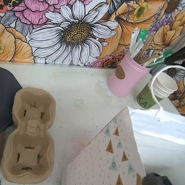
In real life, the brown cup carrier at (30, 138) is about 216 millimeters long.
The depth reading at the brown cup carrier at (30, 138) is 338 millimeters.
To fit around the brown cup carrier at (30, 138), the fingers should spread 93 millimeters.
